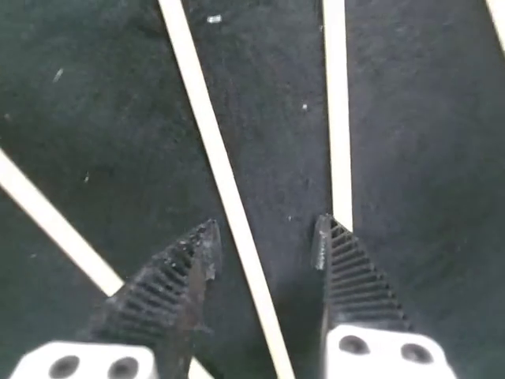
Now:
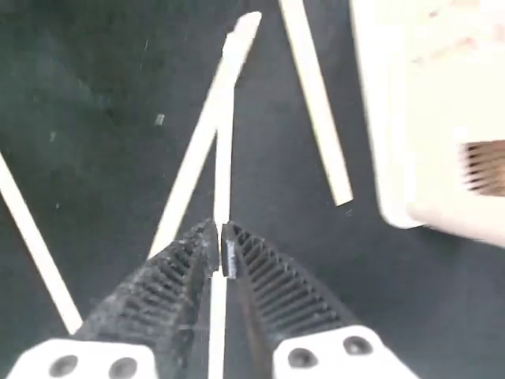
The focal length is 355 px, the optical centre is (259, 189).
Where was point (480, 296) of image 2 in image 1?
out of view
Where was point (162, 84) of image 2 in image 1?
out of view
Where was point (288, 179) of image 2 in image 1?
[427, 74]
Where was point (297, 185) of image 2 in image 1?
[443, 82]
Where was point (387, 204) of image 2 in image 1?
out of view
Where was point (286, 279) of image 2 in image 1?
on the gripper
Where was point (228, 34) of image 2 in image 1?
out of view
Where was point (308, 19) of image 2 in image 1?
out of view
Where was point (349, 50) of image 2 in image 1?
out of view
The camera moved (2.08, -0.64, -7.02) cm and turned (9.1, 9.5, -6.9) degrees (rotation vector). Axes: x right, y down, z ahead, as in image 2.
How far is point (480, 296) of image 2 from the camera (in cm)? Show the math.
Match in image 1: out of view, so can't triangulate
Depth by eye ≈ 22.6 cm
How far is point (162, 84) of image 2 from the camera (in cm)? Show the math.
Match in image 1: out of view, so can't triangulate
Depth by eye ≈ 17.9 cm
